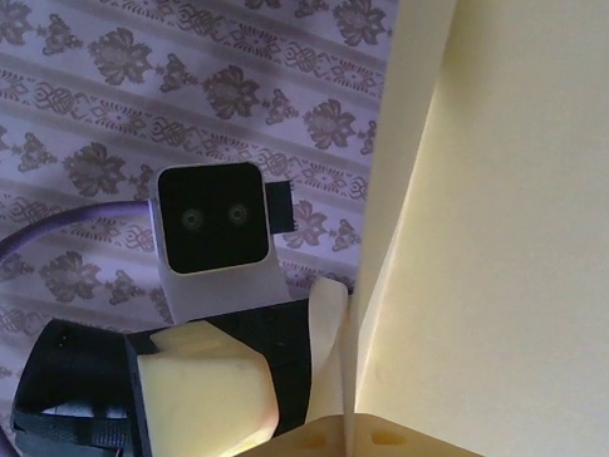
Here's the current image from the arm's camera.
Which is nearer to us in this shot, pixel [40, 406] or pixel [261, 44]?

pixel [40, 406]

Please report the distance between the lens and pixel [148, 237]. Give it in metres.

0.646 meters

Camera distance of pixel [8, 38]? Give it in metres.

0.597 meters

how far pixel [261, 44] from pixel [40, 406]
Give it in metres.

0.532 meters

